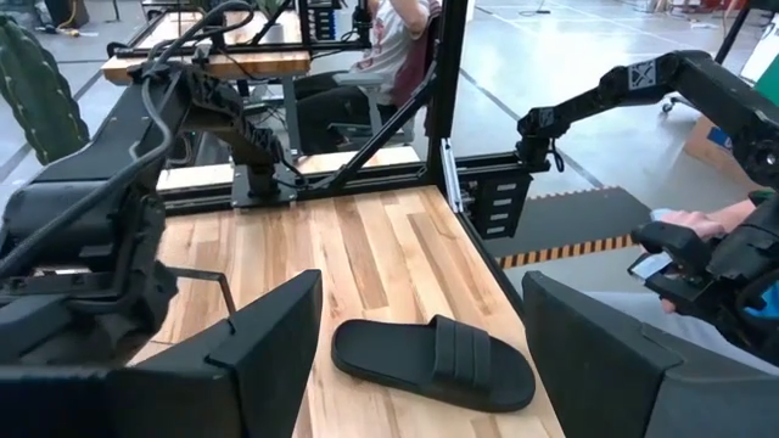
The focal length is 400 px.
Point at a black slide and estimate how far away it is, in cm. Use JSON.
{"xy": [442, 360], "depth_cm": 46.9}
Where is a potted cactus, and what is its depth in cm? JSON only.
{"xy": [33, 84], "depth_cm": 49.4}
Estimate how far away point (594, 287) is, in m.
1.842
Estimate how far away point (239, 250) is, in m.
0.702
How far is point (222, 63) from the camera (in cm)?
159.0
